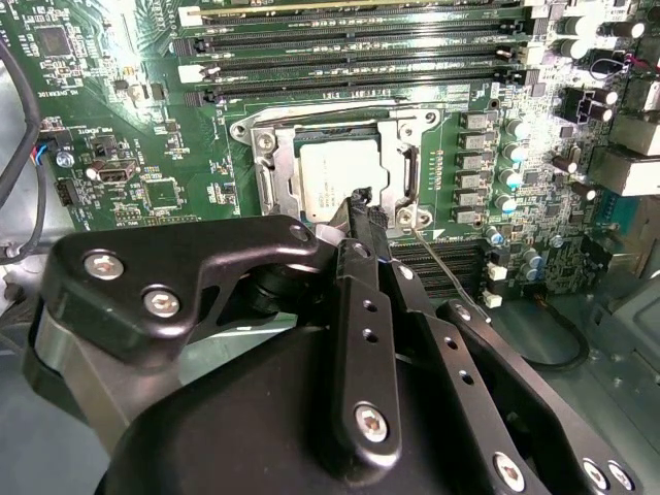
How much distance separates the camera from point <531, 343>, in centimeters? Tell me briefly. The z-distance from the camera to point <531, 343> is 22.9 cm.
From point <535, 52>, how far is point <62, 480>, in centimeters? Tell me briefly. The Euclidean distance from point <535, 52> to point <62, 480> measures 27.4 cm.
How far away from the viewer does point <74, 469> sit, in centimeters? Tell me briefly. The camera is separated from point <74, 469> by 17.7 cm.
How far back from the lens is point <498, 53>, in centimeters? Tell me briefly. The depth of point <498, 53> is 18.5 cm.
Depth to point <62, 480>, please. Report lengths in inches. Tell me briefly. The depth of point <62, 480> is 6.8 in.
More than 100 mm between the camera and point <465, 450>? No.
